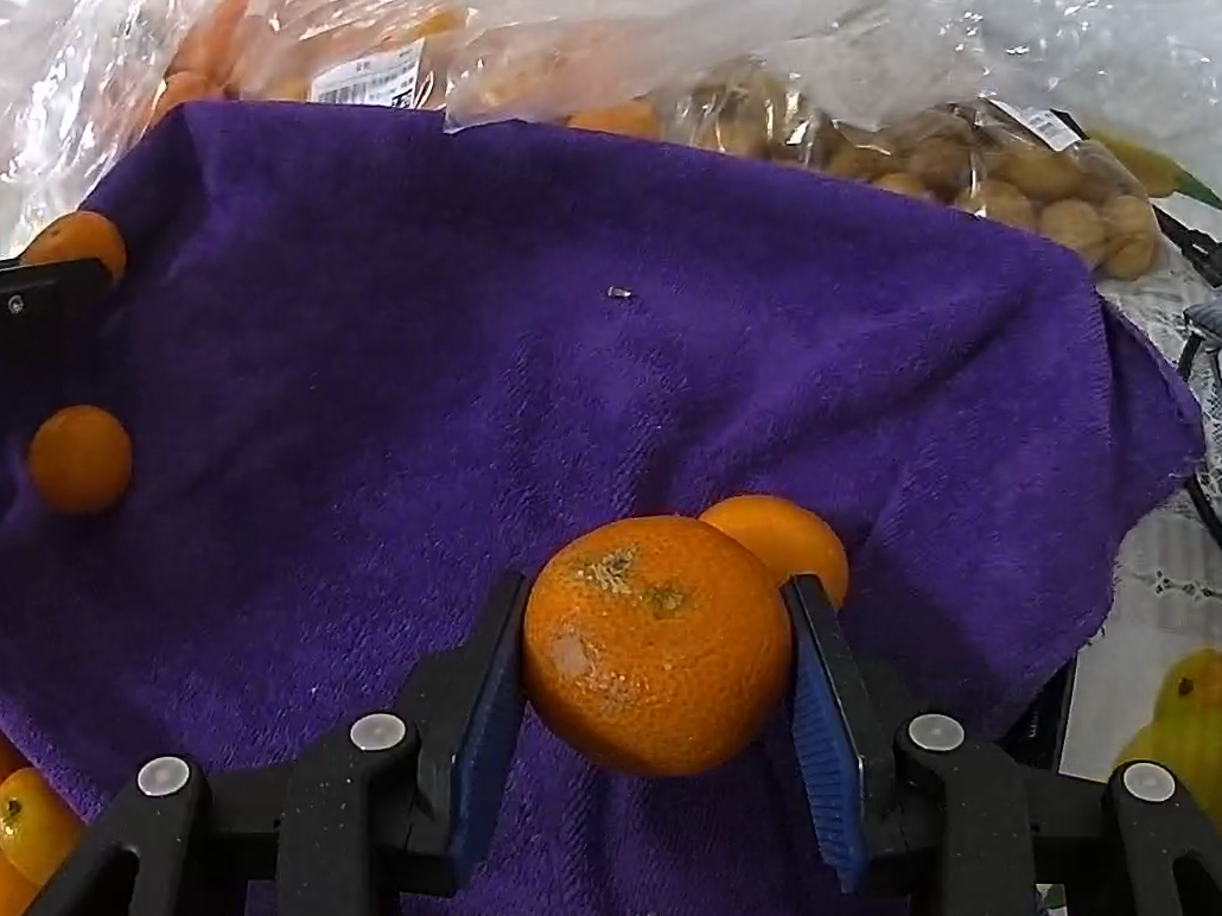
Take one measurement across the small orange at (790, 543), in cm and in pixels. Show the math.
True size ~ 2.7 cm
Opposite edges: (733, 497), (847, 589)
Apparent size = sqrt((847 - 733)**2 + (589 - 497)**2) = 146 px
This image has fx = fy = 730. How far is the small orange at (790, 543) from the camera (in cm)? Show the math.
Depth = focal length * true size / apparent size = 730 * 2.7 / 146 = 13.5 cm
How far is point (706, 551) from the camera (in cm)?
10.5
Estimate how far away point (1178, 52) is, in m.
0.122
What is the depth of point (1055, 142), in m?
0.178
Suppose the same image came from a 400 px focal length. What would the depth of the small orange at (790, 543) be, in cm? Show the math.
Depth = focal length * true size / apparent size = 400 * 2.7 / 146 = 7.4 cm
